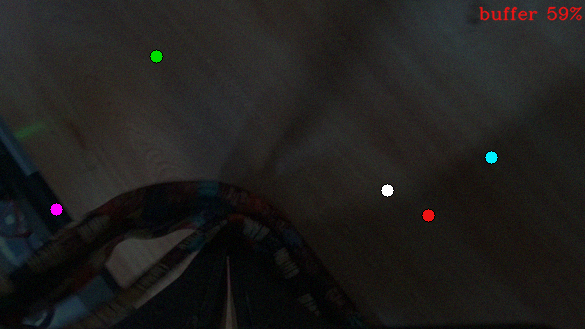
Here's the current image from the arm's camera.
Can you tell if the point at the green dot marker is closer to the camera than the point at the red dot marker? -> No.
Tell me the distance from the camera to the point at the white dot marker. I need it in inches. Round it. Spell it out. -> Four inches.
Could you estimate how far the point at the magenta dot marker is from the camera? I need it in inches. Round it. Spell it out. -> Thirteen inches.
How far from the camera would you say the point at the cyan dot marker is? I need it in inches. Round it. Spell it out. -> Three inches.
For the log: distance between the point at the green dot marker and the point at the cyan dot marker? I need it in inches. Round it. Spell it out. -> Four inches.
